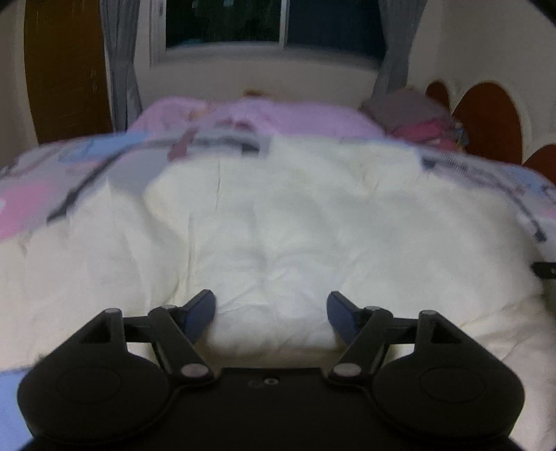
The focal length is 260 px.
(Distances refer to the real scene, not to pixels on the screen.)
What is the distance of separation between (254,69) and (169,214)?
5.537ft

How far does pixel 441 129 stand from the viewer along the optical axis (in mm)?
1117

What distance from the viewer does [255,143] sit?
0.410m

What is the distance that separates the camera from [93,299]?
14.6cm

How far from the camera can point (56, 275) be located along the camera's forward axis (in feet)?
0.529

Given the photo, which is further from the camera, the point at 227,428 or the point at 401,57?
the point at 401,57

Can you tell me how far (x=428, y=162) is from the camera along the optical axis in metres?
0.442

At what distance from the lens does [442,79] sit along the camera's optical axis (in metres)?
1.318

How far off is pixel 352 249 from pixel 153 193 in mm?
209

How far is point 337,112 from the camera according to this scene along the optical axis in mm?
732

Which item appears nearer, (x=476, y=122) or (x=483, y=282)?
(x=483, y=282)

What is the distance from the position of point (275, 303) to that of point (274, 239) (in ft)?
0.212

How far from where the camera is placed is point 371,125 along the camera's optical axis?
0.753 m

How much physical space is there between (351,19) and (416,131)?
1.007 metres

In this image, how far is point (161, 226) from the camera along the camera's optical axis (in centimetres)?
21.7

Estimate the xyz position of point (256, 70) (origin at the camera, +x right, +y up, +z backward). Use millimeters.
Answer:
(-128, 1125, -1512)

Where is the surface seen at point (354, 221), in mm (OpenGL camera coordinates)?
(78, 14, -248)

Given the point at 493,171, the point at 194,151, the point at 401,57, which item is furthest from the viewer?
the point at 401,57

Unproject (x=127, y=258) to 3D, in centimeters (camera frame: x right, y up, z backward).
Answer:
(-11.4, -1.8, -17.7)

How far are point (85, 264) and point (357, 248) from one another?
0.760 ft

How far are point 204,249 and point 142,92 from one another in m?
1.860

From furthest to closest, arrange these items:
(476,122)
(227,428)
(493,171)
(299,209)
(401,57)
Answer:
1. (401,57)
2. (476,122)
3. (493,171)
4. (299,209)
5. (227,428)

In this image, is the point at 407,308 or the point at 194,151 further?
the point at 194,151
